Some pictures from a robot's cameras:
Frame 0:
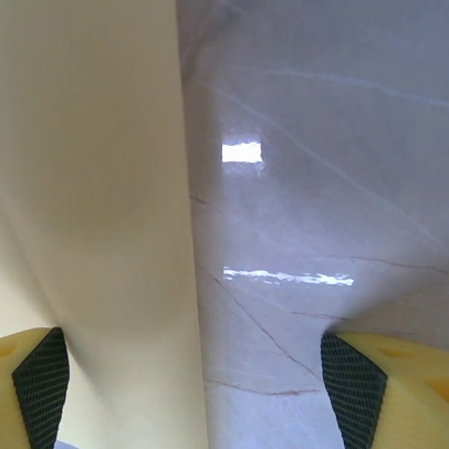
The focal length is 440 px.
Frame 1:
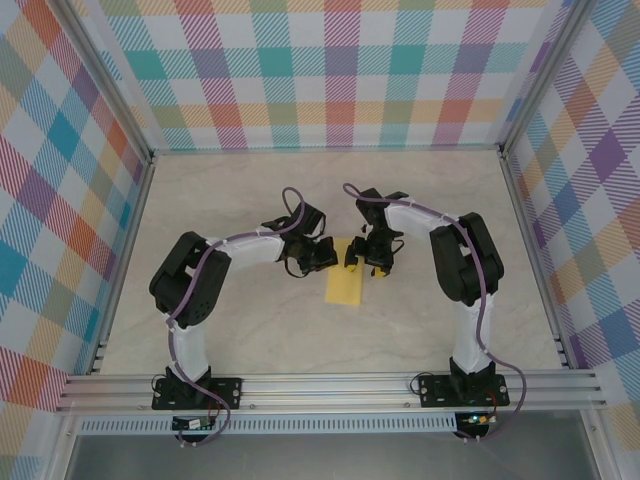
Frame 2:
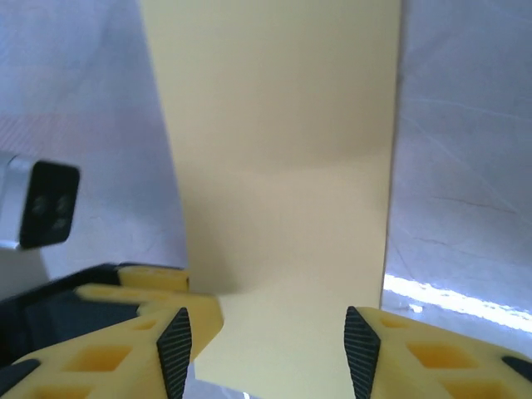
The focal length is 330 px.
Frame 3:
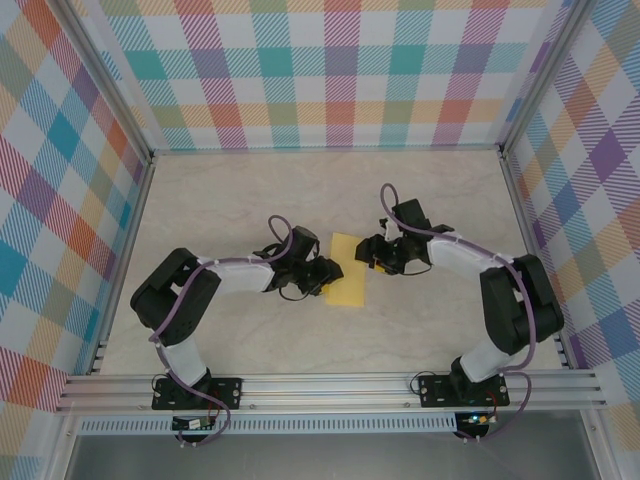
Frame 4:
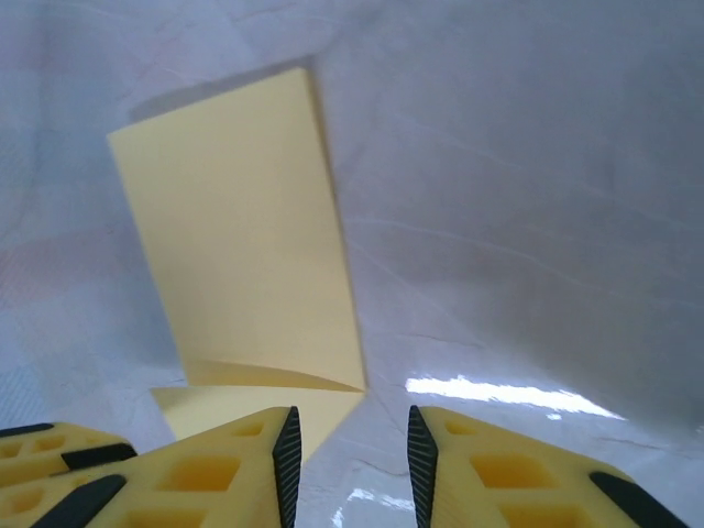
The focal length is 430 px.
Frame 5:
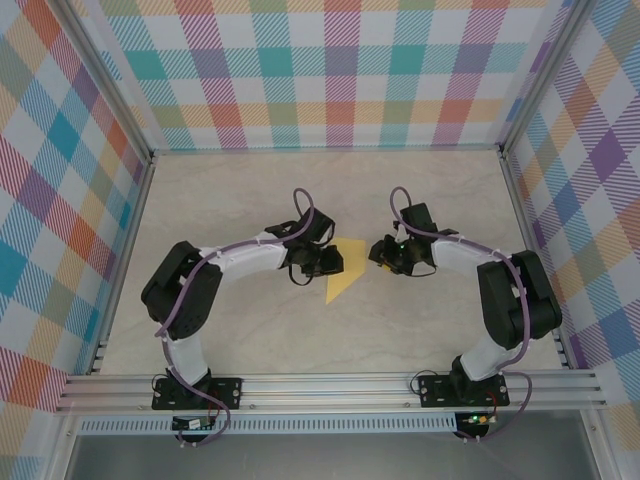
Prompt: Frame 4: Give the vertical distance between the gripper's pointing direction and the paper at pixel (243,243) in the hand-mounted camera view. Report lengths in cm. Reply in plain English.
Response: Nudge it 1.2 cm up.

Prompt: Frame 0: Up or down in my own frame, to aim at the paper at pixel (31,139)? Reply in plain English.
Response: Shift up, then it points at the paper at pixel (31,139).

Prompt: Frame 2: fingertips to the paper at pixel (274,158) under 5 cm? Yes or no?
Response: no

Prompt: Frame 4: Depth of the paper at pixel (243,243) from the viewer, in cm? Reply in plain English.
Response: Looks like 15.3 cm.

